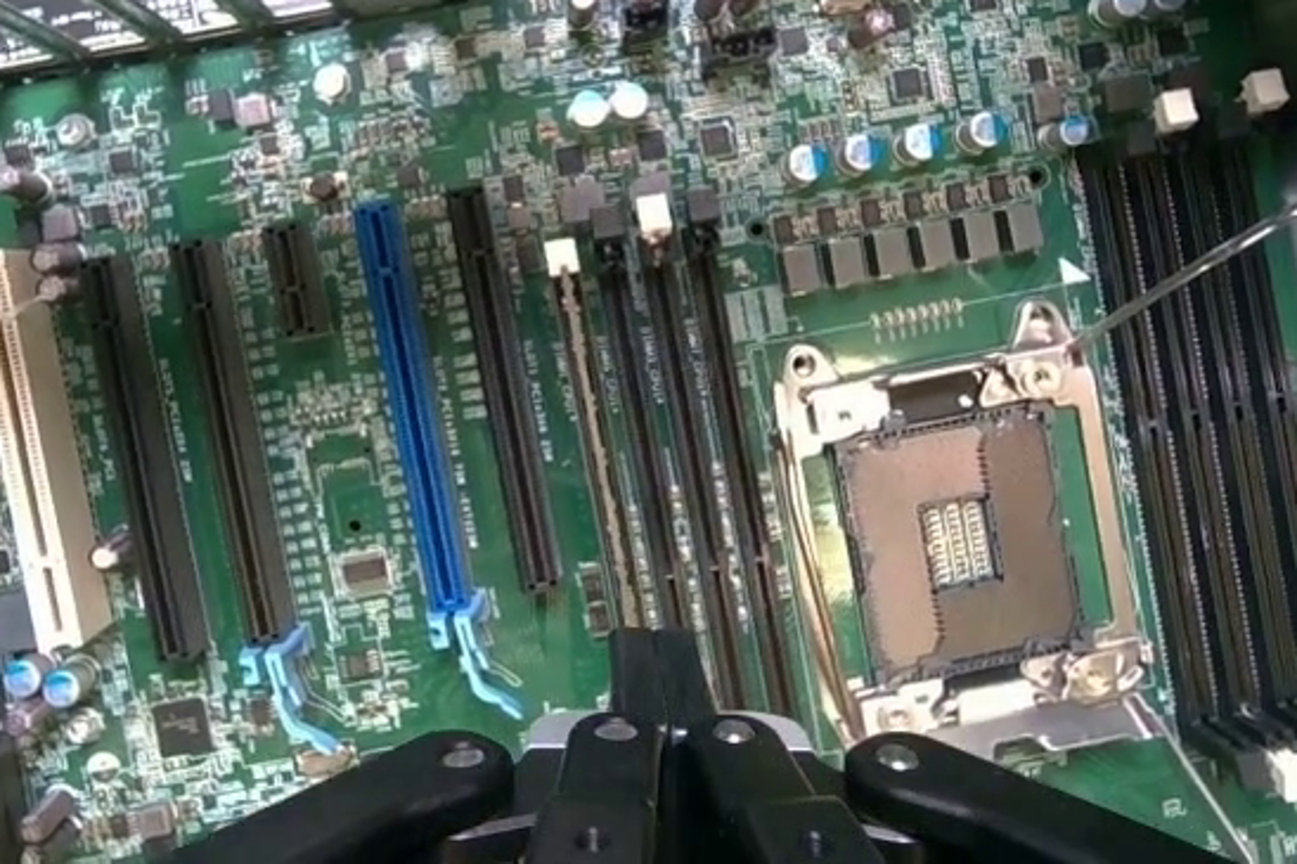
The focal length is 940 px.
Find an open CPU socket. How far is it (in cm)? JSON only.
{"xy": [959, 531], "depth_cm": 21.6}
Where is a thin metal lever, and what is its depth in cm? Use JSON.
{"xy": [1156, 294], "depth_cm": 18.1}
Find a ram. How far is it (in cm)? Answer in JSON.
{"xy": [590, 441], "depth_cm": 21.3}
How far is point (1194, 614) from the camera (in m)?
0.214
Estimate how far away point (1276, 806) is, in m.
0.219
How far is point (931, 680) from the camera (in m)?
0.214
